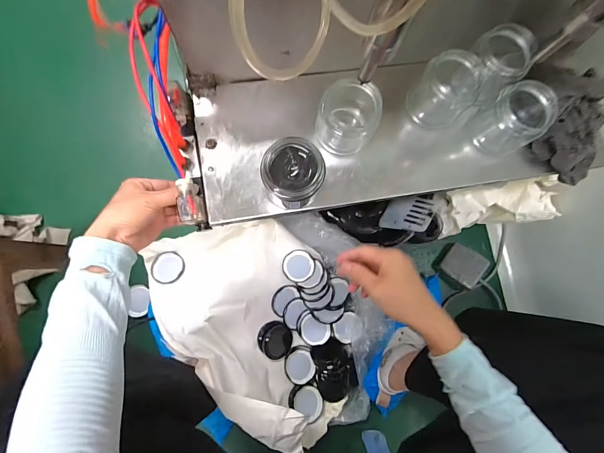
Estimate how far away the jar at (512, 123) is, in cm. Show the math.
Edge pixels: (479, 152), (550, 88)
Real size ≈ 11.5 cm
Size in the image = √((550 − 479)² + (152 − 88)²) = 96 px
Focal length ≈ 320 px
Distance = focal length × real size ÷ size in the image = 320 × 11.5 ÷ 96 = 38.3 cm
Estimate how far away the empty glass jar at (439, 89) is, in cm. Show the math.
Edge pixels: (470, 51), (421, 127)
Real size ≈ 10.8 cm
Size in the image = √((470 − 421)² + (127 − 51)²) = 90 px
Distance = focal length × real size ÷ size in the image = 320 × 10.8 ÷ 90 = 38.4 cm
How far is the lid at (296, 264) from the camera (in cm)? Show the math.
Edge pixels: (298, 249), (298, 282)
Real size ≈ 6.8 cm
Size in the image = 282 − 249 = 33 px
Distance = focal length × real size ÷ size in the image = 320 × 6.8 ÷ 33 = 65.9 cm
